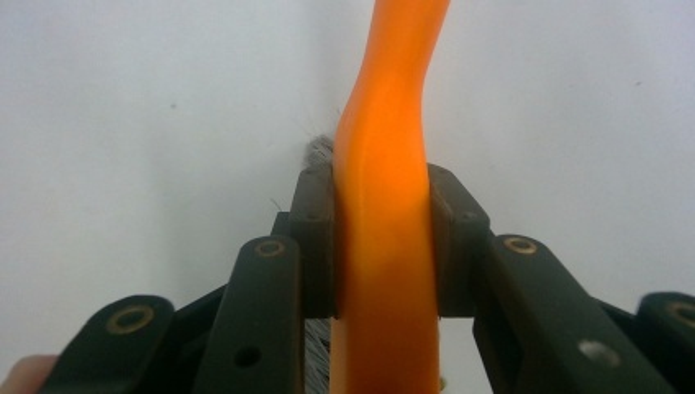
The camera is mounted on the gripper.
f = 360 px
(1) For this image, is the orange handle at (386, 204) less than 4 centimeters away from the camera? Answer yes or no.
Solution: No.
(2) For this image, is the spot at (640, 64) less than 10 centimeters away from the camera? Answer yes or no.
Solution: No.
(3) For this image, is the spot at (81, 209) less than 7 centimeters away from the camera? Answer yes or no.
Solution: No.
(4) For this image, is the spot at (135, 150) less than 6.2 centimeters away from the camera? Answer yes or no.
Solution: No.
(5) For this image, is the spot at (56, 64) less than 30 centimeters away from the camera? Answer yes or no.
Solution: Yes.
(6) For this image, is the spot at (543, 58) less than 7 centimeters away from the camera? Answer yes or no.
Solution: No.
